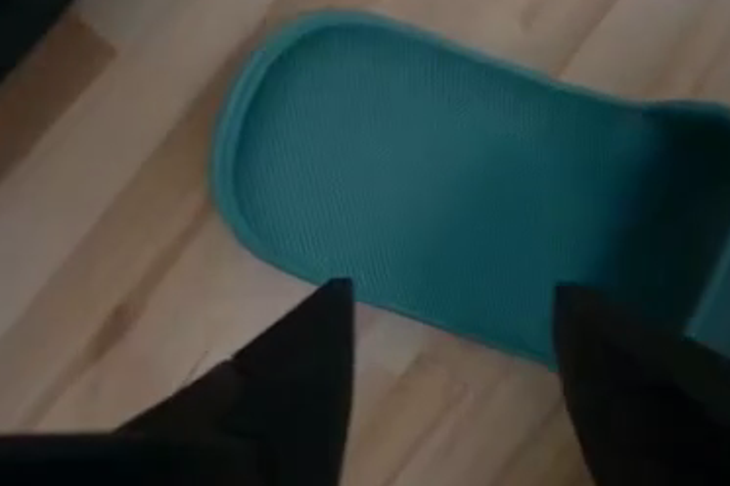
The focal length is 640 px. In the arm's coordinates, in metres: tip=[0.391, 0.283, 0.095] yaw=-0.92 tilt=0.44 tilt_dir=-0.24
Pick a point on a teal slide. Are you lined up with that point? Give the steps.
Teal slide: pixel (441, 177)
Where the gripper would land: (332, 249)
Error right in the image: about 0.035 m
Error up in the image: about 0.021 m
Image right, in the arm's axes = (cos(yaw), sin(yaw)) = (cos(-0.92), sin(-0.92)) = (0.606, -0.796)
Image up, in the arm's axes = (-sin(yaw), cos(yaw)) = (0.796, 0.606)
Move = error right * image right + error up * image up = 0.035 * (0.606, -0.796) + 0.021 * (0.796, 0.606) = (0.038, -0.015) m
Goal = tip + move = (0.391, 0.283) + (0.038, -0.015) = (0.429, 0.268) m
Distance to move = sqrt(0.038^2 + (-0.015)^2) = 0.041 m
Lined up (within 0.02 m)? 0.041 >= 0.02, so no
